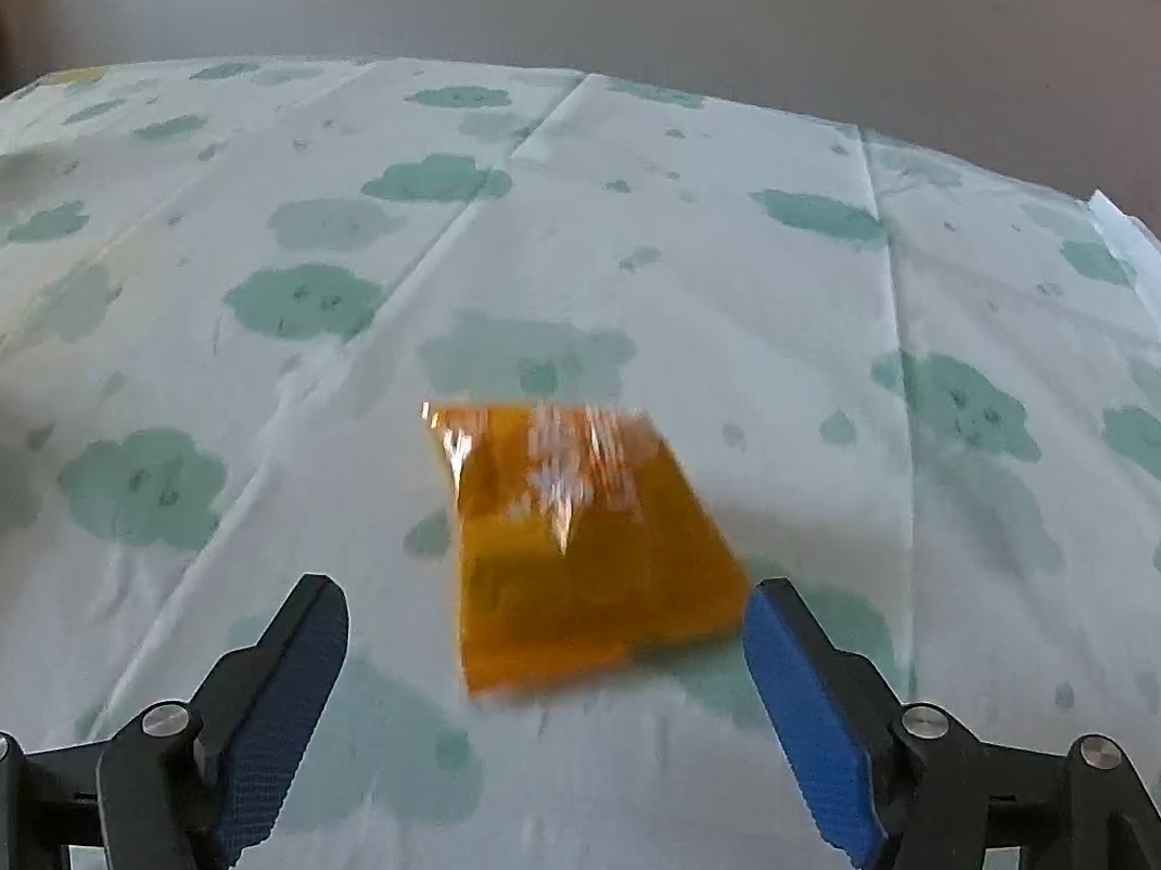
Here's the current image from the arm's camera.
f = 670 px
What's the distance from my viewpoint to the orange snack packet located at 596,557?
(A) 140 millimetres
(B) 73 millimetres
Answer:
A
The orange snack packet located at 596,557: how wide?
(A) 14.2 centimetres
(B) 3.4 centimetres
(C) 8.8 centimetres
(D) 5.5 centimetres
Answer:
D
